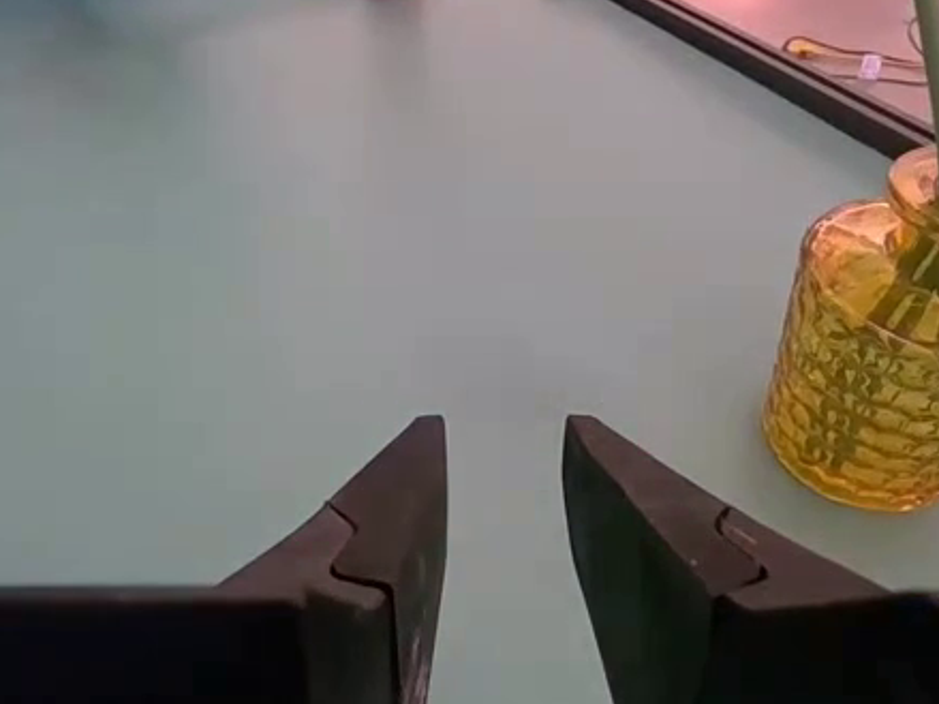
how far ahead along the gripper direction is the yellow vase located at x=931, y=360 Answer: 6.1 cm more.
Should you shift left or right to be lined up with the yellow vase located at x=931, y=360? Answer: The answer is right.
